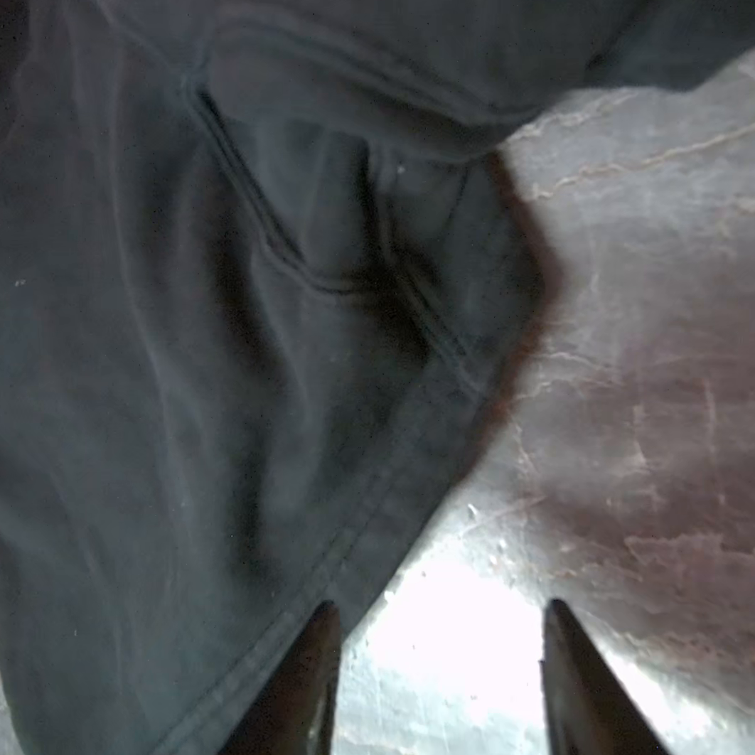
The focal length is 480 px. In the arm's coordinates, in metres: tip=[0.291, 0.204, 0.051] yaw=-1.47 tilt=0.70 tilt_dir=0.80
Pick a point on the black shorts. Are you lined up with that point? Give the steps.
Black shorts: pixel (129, 277)
Going straight down, the gripper lands at: (497, 566)
Error right in the image ≈ -0.103 m
Error up in the image ≈ 0.077 m
Image right, in the arm's axes = (cos(yaw), sin(yaw)) = (cos(-1.47), sin(-1.47)) = (0.101, -0.995)
Image up, in the arm's axes = (-sin(yaw), cos(yaw)) = (0.995, 0.101)
Move = error right · image right + error up · image up = -0.103 · (0.101, -0.995) + 0.077 · (0.995, 0.101) = (0.066, 0.110) m
Goal = tip + move = (0.291, 0.204) + (0.066, 0.110) = (0.357, 0.314) m
Distance to move = √(0.066² + 0.110²) = 0.128 m
Lined up (within 0.02 m)? 0.128 ≥ 0.02, so no
